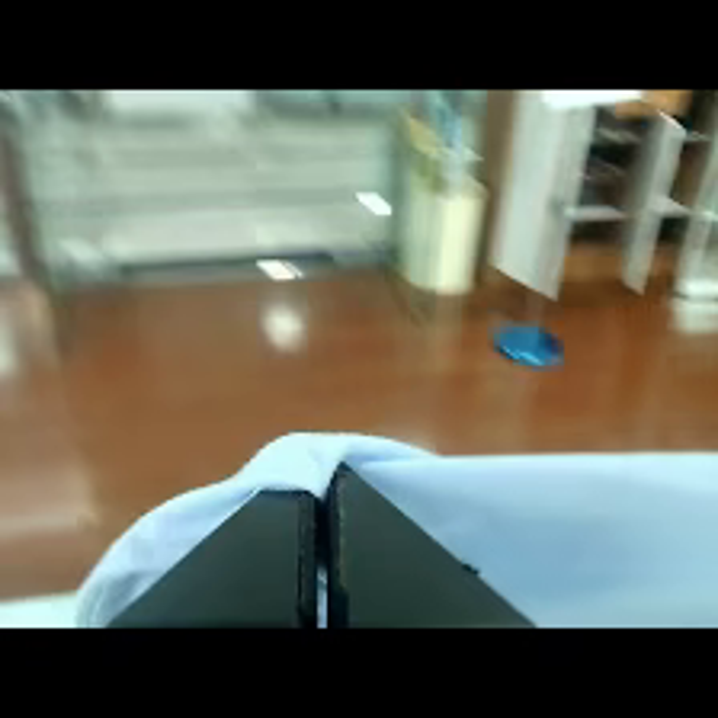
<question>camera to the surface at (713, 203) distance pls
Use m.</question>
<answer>~2.51 meters</answer>
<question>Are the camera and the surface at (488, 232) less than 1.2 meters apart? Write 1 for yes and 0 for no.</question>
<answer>0</answer>
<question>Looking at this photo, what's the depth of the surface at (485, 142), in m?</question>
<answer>~2.32 meters</answer>
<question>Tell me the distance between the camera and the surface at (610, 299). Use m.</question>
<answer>~2.51 meters</answer>
